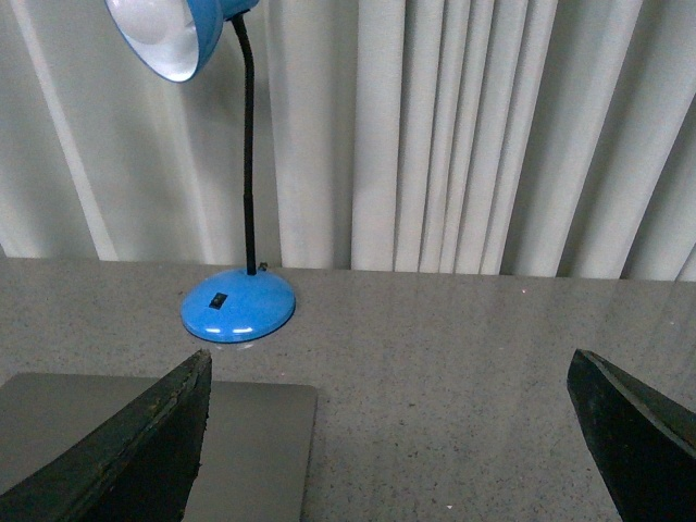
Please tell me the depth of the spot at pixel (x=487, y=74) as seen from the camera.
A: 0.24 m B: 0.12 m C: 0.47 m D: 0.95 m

C

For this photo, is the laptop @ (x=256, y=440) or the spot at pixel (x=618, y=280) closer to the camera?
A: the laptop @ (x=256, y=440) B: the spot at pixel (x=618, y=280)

A

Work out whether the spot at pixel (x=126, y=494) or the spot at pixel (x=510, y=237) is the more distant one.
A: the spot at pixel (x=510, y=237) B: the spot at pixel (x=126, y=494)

A

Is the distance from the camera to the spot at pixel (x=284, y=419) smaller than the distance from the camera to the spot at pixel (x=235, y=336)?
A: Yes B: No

A

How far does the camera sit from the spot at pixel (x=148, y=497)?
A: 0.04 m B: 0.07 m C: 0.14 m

B

